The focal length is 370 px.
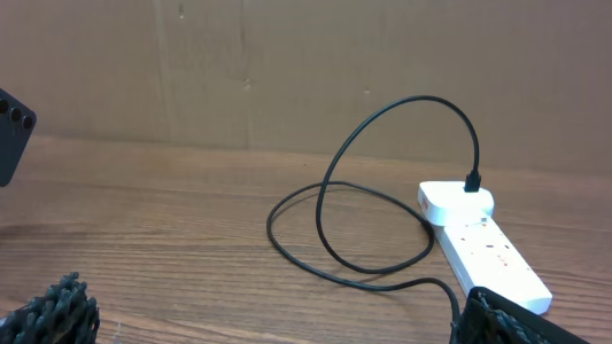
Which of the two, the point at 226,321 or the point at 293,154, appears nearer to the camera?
the point at 226,321

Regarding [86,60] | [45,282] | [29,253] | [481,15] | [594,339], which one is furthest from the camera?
[86,60]

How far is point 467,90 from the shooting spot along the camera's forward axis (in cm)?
56.9

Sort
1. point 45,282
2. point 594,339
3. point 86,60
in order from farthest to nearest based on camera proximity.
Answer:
point 86,60 → point 45,282 → point 594,339

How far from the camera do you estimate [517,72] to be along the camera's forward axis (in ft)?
1.807

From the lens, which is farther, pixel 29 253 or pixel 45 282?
pixel 29 253

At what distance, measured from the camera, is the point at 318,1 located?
0.537m

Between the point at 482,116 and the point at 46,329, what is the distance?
61.5 centimetres

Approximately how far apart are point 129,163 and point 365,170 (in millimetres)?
379

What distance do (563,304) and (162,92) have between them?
2.003 feet

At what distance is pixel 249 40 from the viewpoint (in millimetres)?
573

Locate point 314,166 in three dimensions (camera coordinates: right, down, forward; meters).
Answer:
(0.012, -0.008, 0.591)

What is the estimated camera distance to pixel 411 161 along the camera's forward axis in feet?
2.047

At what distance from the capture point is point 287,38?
0.565 m

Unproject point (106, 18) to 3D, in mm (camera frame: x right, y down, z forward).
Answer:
(-326, -251, 584)

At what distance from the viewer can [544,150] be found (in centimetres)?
59.5

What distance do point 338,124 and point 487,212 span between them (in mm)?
278

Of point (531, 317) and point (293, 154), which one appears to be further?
point (293, 154)

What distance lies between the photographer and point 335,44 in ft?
1.841

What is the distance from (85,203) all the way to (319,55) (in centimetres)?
39.4

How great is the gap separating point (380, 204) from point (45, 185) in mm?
475

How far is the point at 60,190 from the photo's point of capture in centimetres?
50.2

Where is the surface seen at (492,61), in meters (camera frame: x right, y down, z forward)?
(0.266, -0.159, 0.547)
